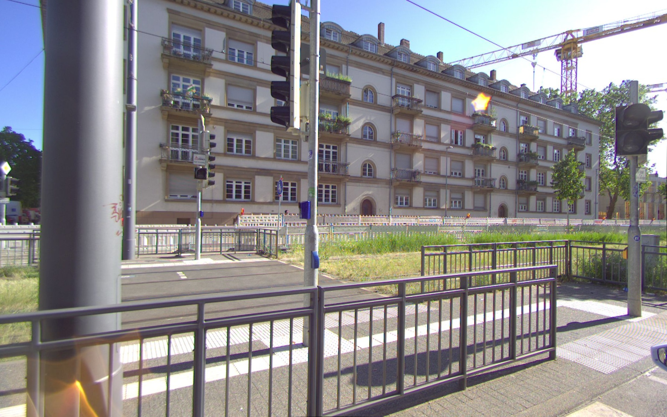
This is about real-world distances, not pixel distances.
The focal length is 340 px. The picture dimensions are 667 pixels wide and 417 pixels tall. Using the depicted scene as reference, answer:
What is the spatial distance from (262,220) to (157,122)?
38.1 ft

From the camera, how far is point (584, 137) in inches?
1925

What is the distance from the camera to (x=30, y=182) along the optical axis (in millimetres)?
1612

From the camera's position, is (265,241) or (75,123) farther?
(265,241)

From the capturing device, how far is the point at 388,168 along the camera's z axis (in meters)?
31.1

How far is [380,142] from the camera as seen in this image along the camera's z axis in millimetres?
30628

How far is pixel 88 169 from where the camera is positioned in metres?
1.72

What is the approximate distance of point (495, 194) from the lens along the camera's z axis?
38691mm

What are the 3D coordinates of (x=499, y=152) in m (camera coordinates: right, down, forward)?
(18.74, -6.46, 39.36)

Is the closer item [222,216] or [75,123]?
[75,123]

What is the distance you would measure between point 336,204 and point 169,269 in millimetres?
19976

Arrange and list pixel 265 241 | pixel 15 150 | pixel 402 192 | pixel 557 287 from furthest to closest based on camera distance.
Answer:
pixel 15 150, pixel 402 192, pixel 265 241, pixel 557 287

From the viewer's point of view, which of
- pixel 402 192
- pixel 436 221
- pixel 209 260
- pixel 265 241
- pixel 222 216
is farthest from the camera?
pixel 402 192

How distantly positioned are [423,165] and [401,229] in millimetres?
19057

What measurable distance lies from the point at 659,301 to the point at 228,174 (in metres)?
22.9

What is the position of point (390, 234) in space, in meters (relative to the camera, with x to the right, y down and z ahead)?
(2.54, 1.04, 15.97)

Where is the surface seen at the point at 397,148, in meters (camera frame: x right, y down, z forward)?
(5.65, -5.51, 31.63)

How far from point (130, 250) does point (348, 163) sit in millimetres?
20138

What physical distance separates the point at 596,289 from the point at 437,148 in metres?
28.5

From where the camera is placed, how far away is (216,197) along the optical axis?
23.6 m

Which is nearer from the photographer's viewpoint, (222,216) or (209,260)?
(209,260)

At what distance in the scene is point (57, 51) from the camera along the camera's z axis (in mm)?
1639

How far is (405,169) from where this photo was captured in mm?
32406
